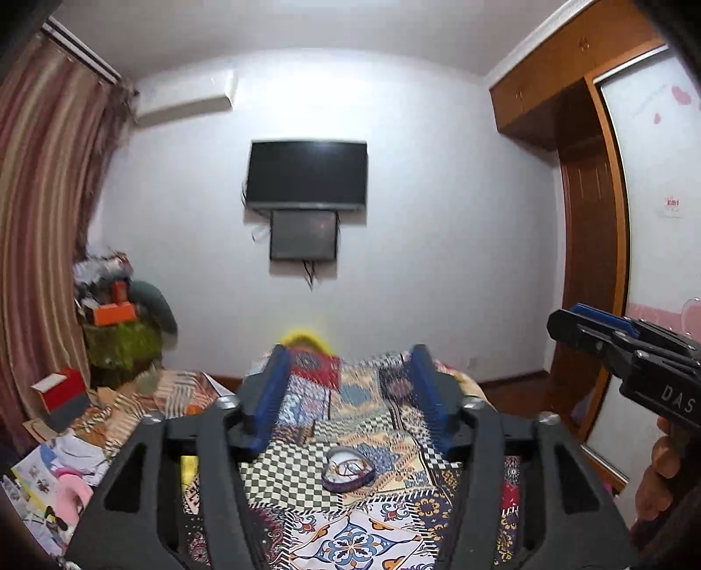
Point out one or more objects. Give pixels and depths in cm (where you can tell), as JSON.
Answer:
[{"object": "heart-shaped jewelry box", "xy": [349, 473], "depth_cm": 40.3}, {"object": "patterned bed", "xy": [350, 539]}]

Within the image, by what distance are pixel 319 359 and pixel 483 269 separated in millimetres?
1351

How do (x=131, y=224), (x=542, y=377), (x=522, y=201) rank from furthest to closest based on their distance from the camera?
(x=542, y=377)
(x=522, y=201)
(x=131, y=224)

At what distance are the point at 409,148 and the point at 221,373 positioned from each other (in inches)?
77.22

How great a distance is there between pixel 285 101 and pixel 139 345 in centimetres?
182.7

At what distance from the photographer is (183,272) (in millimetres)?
1517

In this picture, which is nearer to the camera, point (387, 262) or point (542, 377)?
point (387, 262)

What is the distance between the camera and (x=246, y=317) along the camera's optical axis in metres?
1.594

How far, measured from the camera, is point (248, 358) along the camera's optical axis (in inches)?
63.77

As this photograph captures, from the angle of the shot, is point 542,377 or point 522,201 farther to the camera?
point 542,377

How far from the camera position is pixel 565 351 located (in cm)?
160.1

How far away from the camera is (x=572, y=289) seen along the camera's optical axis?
1.634 meters

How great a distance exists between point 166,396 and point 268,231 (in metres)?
1.089

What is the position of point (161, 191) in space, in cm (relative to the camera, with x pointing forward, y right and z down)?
(145.0, -131.1, -63.1)

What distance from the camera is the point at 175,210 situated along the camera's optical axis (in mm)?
1476

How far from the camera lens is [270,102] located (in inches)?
58.12

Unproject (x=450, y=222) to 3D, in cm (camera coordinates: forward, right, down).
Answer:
(167.2, 65.8, -40.0)

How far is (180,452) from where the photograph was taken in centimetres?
7.3
